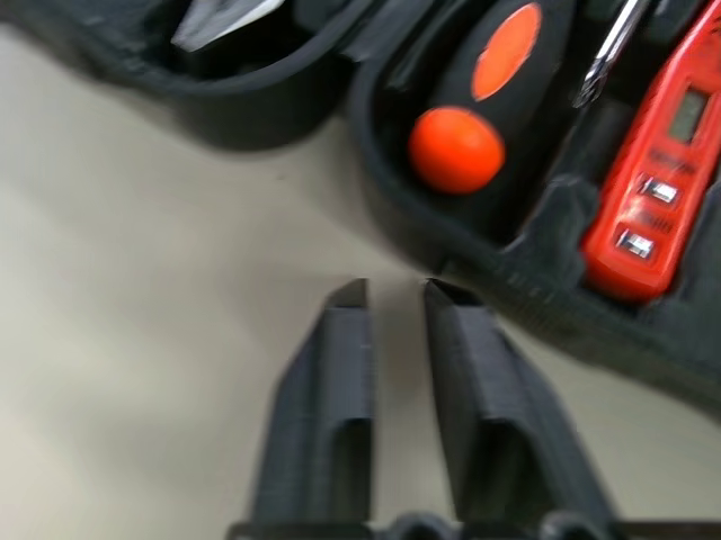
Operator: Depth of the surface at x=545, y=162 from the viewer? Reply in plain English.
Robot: I'd say 4.1 inches.
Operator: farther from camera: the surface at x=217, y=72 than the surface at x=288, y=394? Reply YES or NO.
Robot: YES
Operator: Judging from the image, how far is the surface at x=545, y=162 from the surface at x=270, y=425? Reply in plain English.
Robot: About 3.4 inches, straight-line.
